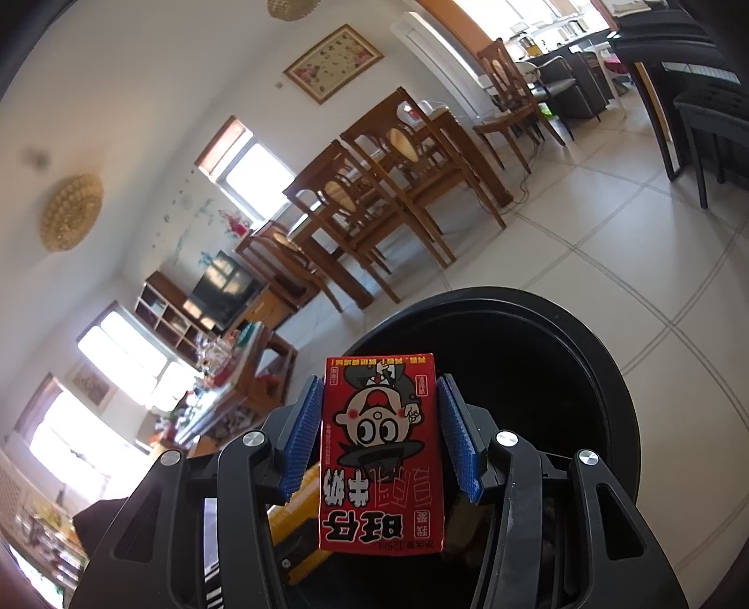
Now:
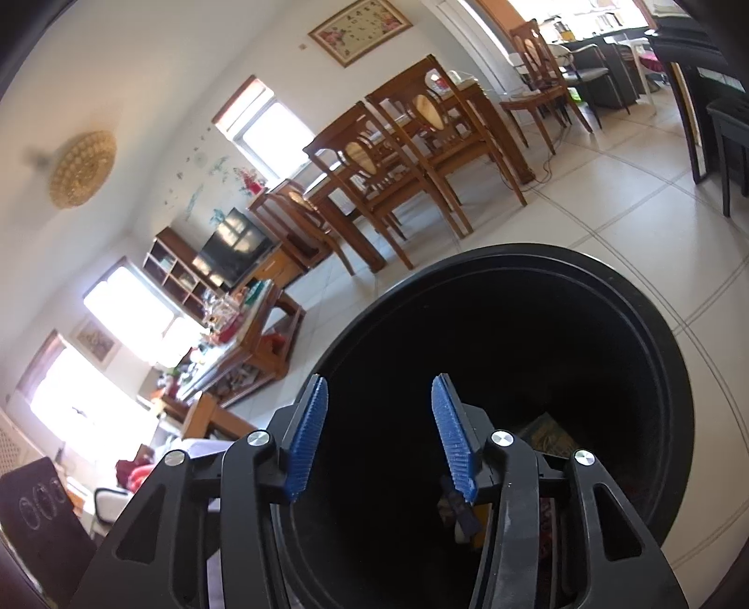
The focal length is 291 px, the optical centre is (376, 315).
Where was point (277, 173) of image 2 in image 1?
[261, 214]
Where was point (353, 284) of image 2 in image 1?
[342, 321]
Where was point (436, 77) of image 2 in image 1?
[409, 109]
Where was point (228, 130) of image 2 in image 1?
[211, 172]
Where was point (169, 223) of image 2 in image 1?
[158, 267]
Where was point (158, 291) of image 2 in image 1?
[150, 335]
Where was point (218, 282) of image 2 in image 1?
[209, 325]
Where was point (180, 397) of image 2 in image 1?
[179, 441]
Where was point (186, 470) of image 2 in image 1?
on the gripper
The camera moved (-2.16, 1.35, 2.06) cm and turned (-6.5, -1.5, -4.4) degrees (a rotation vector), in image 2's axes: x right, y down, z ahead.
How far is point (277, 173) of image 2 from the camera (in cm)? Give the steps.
Match in image 1: (261, 214)
Lens distortion: too large to triangulate
Depth ≈ 316.5 cm
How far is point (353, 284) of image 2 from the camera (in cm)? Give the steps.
Match in image 1: (342, 321)
Lens distortion: small
Without the rotation = (342, 321) rotated by (6.5, 1.5, 4.4) degrees = (350, 286)
Disparity in x = 350 − 353 = -3 px, too small to triangulate
Depth ≈ 223.4 cm
